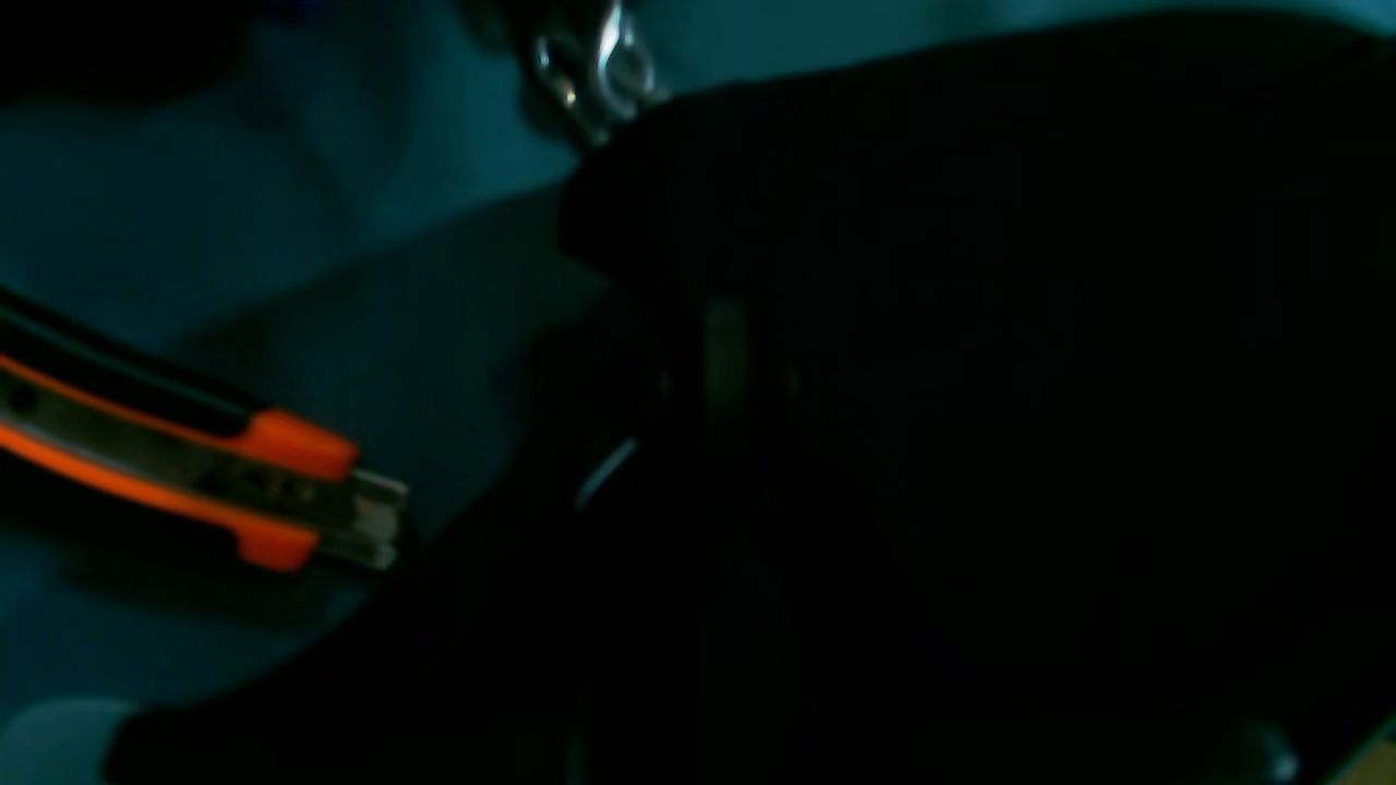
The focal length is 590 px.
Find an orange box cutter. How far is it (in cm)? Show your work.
Position in the image: (143, 429)
Endpoints: (159, 508), (217, 382)
Span in pixels = sqrt((217 - 159)^2 + (508 - 382)^2) = 139 px
True span ≈ 2.7 cm
Depth = focal length * true span / span in pixels = 590 * 2.7 / 139 = 11.5 cm
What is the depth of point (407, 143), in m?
0.13
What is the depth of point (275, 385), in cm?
12.7
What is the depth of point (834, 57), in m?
0.14
